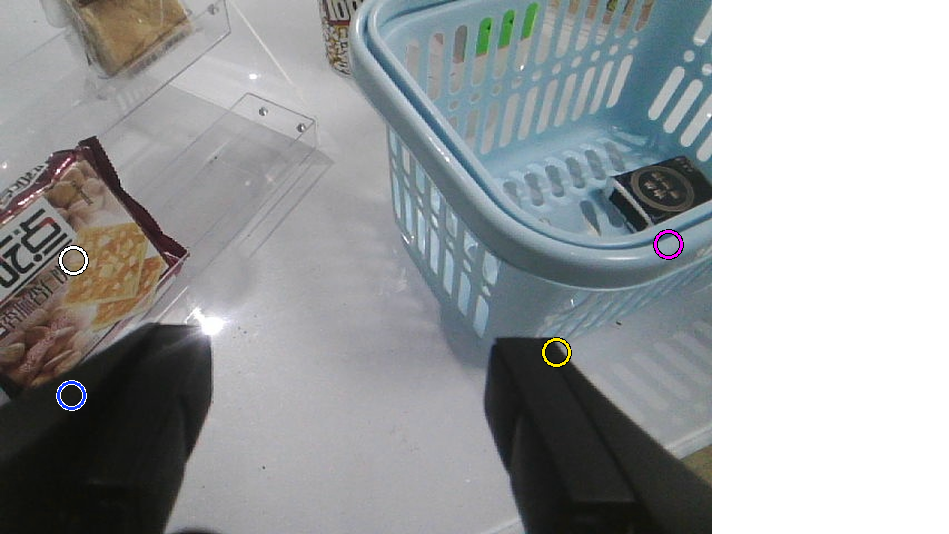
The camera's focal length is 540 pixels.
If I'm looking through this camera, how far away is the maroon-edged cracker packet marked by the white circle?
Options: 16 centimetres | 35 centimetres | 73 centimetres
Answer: 35 centimetres
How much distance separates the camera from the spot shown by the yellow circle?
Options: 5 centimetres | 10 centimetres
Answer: 10 centimetres
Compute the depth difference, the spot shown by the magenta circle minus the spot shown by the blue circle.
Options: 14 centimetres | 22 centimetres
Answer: 14 centimetres
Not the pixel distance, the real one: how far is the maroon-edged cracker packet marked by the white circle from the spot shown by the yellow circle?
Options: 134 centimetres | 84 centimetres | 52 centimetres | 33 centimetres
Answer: 33 centimetres
